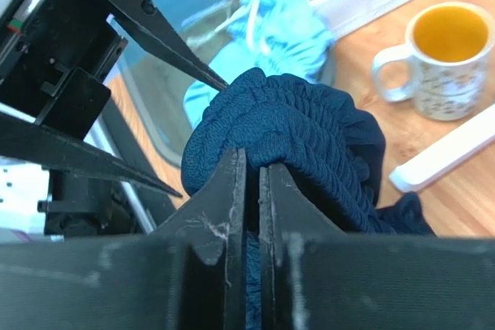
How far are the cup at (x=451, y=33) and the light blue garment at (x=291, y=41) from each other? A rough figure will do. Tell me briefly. About 7 in, straight-line.
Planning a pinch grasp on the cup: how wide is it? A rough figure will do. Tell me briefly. Around 4 in across.
